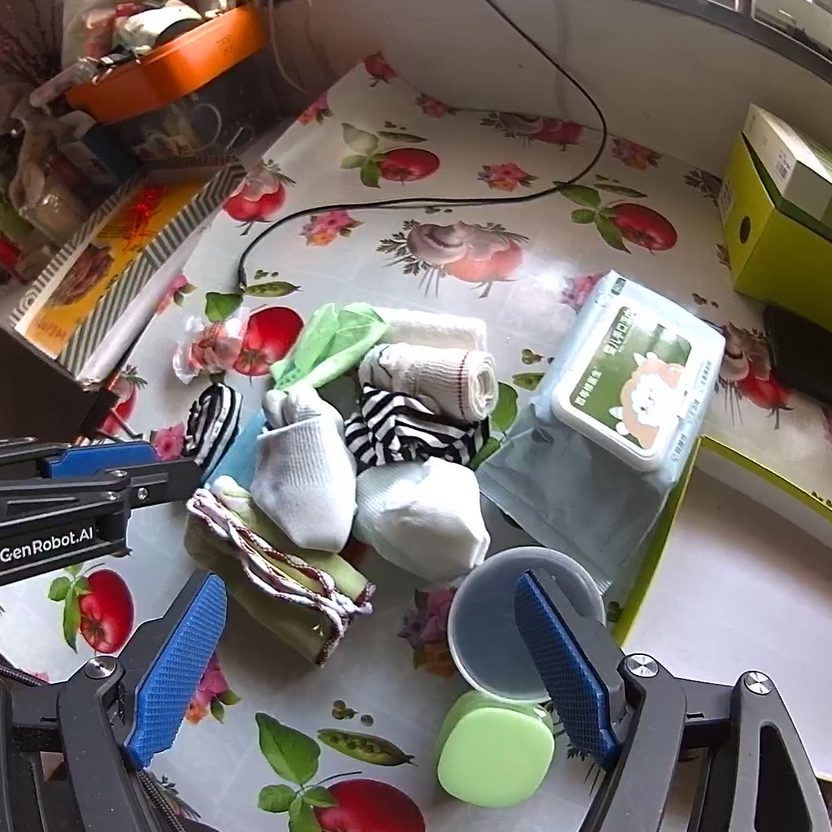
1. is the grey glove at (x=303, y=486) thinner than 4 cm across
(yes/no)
No.
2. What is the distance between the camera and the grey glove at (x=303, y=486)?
It's about 223 mm away.
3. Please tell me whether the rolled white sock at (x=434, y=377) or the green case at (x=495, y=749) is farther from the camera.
I'd go with the rolled white sock.
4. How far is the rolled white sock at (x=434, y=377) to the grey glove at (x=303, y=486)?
Looks like 91 mm.
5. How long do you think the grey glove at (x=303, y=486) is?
It comes to about 79 mm.
